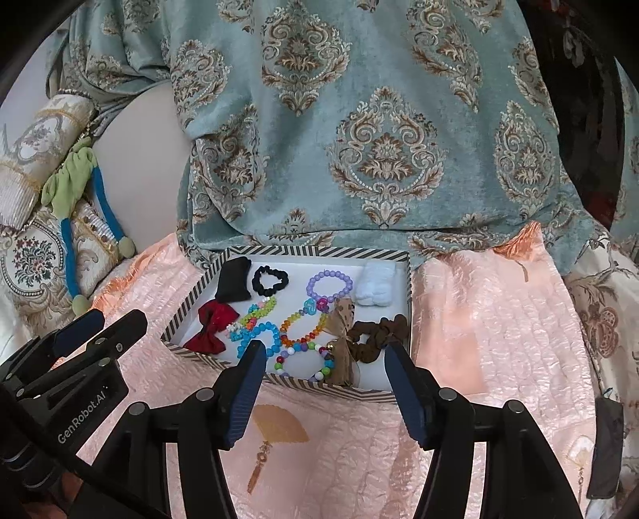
| the tray at (x=288, y=251) distance from viewpoint | 421 millimetres |
| estimated 3D distance, the spot at pixel (x=353, y=80) to the tray at (x=288, y=251) | 353 millimetres |
| depth reading for the spot at pixel (x=234, y=120) | 394 millimetres |
| depth reading for the spot at pixel (x=202, y=100) | 367 millimetres |
| the spot at pixel (x=234, y=120) to the spot at pixel (x=348, y=191) straight line | 277 millimetres |
| viewer distance to the spot at pixel (x=135, y=184) | 544 millimetres |
